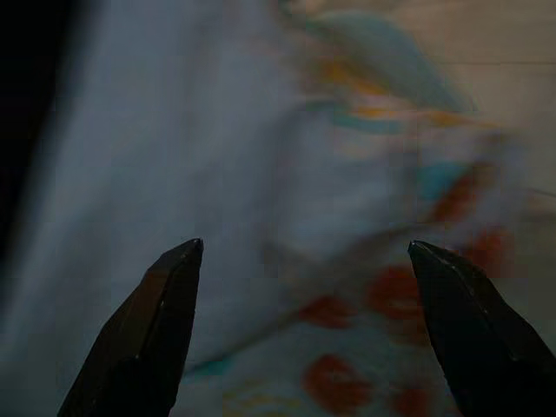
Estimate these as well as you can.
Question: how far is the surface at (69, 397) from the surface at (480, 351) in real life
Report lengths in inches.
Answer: They're about 3.3in apart.

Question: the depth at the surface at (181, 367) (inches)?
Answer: 3.4in, roughly.

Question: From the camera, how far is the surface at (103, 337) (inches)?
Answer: About 2.9in from the camera.

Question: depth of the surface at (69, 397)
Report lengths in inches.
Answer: The depth is 2.7in.

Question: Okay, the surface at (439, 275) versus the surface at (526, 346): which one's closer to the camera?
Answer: It's the surface at (526, 346).

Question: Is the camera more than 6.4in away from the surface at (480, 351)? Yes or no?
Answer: no

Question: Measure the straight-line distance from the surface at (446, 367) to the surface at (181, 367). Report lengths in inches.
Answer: Estimated: 2.6in.

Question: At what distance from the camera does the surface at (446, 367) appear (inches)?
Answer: About 3.5in from the camera.

